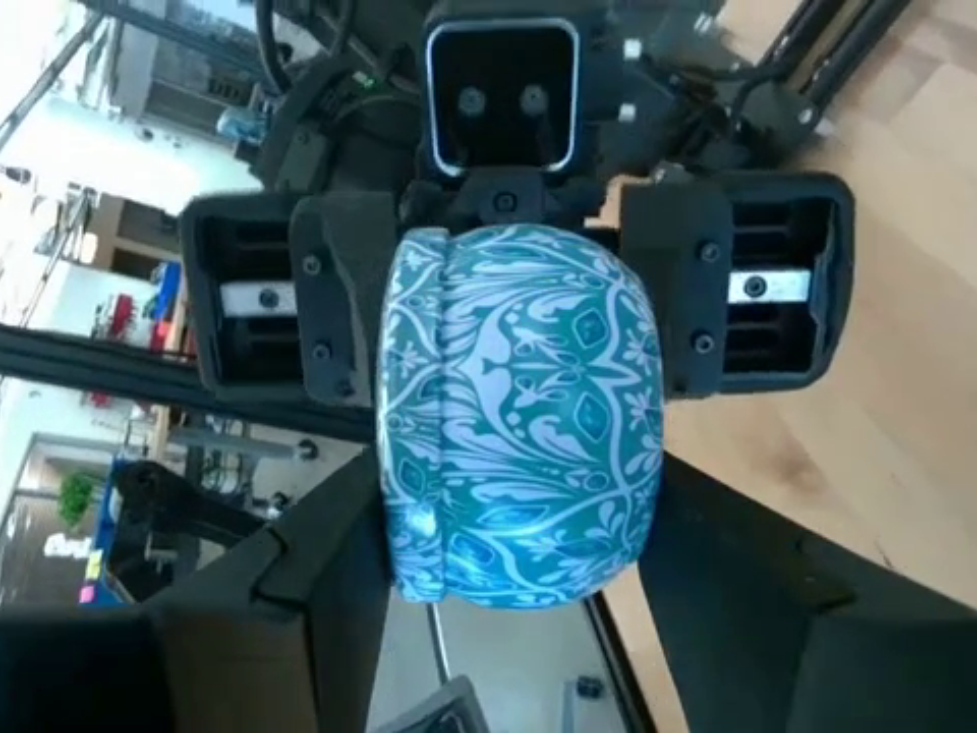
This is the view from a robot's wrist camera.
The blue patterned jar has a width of 1.5 in.
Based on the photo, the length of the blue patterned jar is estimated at 2.2 in.
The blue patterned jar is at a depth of 3.3 in.
